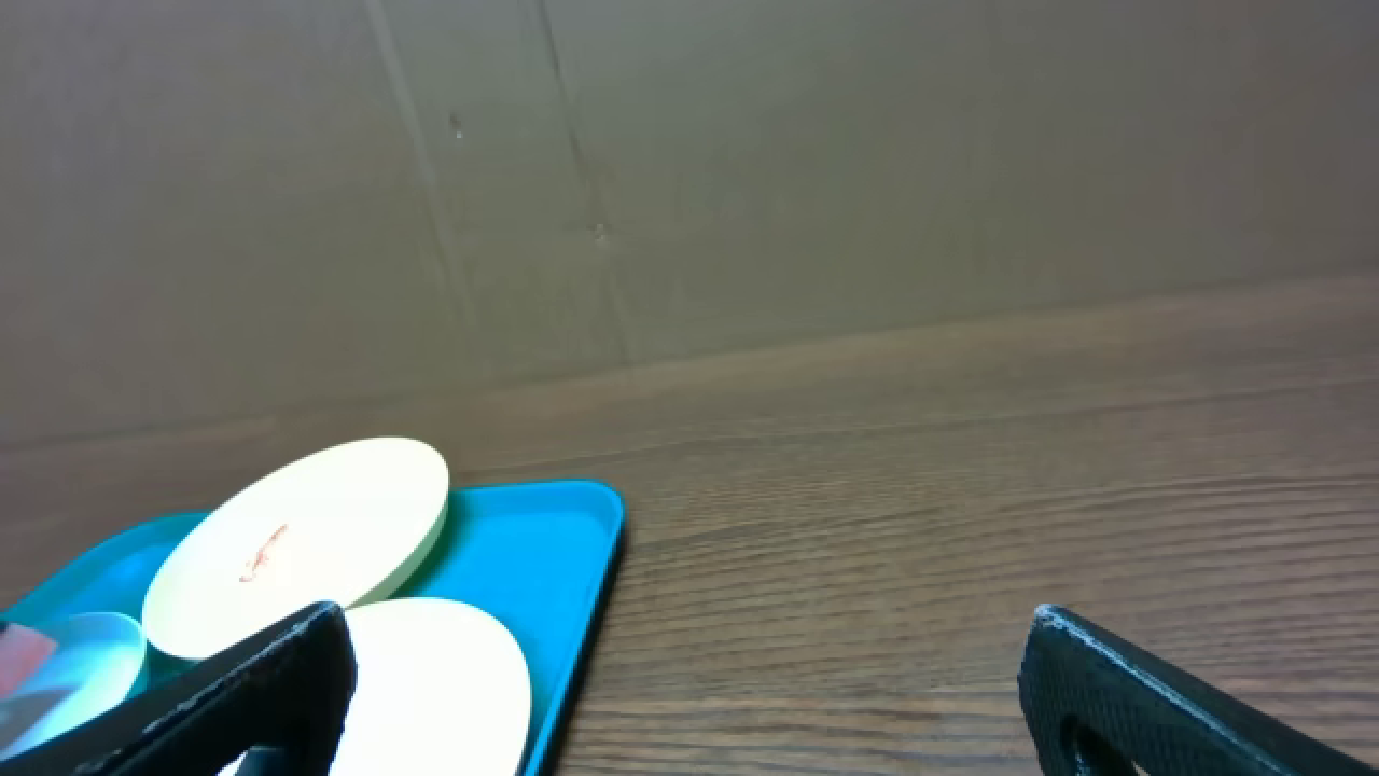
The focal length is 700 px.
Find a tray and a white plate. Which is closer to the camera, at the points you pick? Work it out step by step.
Tray: at (528, 546), depth ≈ 42.2 cm
White plate: at (324, 535), depth ≈ 46.8 cm
Compare the depths: 42.2 < 46.8
Closer to the camera: tray
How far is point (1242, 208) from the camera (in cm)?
51.8
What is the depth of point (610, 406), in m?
0.576
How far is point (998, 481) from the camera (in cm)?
39.0
